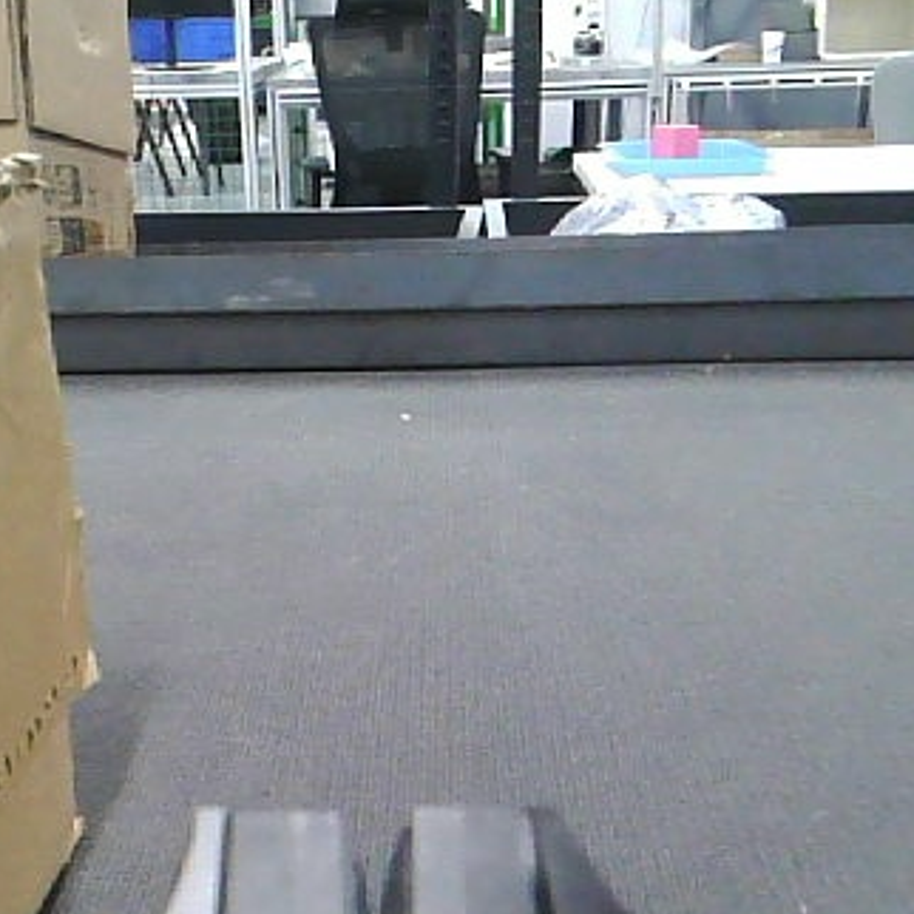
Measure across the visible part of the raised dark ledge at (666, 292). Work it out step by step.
Actual span ≈ 8.4 cm
Endpoints: (665, 237), (668, 362)
Span in pixels = sqrt((668 - 665)^2 + (362 - 237)^2) = 125 px
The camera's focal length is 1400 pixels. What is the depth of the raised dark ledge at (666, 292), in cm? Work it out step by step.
Depth = focal length * actual span / span in pixels = 1400 * 8.4 / 125 = 94.1 cm
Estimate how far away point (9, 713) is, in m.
0.350
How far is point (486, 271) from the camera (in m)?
0.965
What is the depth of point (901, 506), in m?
0.672
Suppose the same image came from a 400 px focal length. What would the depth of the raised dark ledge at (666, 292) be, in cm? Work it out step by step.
Depth = focal length * actual span / span in pixels = 400 * 8.4 / 125 = 26.9 cm
